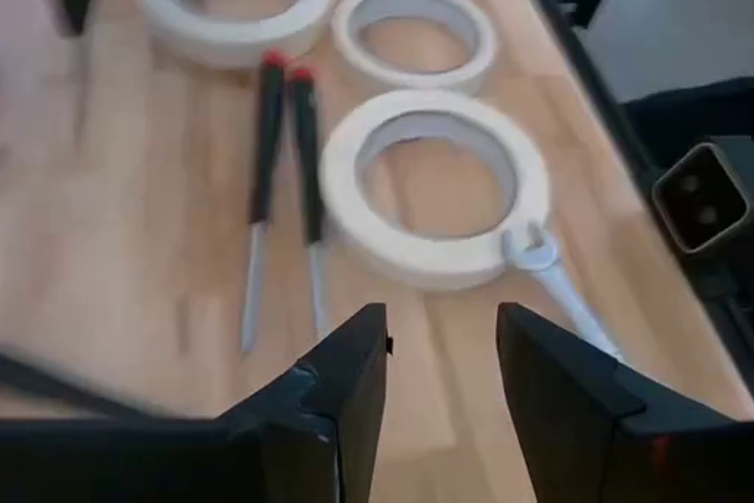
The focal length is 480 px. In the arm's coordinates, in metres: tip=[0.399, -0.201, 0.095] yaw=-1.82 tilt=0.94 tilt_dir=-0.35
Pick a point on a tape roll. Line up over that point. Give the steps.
Tape roll: pixel (436, 189)
Spot straight below the gripper: (398, 423)
Gap right in the image ≈ 0.019 m
Gap up in the image ≈ 0.117 m
Image right, in the arm's axes = (cos(yaw), sin(yaw)) = (cos(-1.82), sin(-1.82)) = (-0.247, -0.969)
Image up, in the arm's axes = (-sin(yaw), cos(yaw)) = (0.969, -0.247)
Move = gap right × image right + gap up × image up = 0.019 × (-0.247, -0.969) + 0.117 × (0.969, -0.247) = (0.109, -0.047) m
Goal = tip + move = (0.399, -0.201) + (0.109, -0.047) = (0.508, -0.248) m
Length of the move = √(0.109² + (-0.047)²) = 0.119 m
Lined up already (within 0.02 m)? 0.119 ≥ 0.02, so no
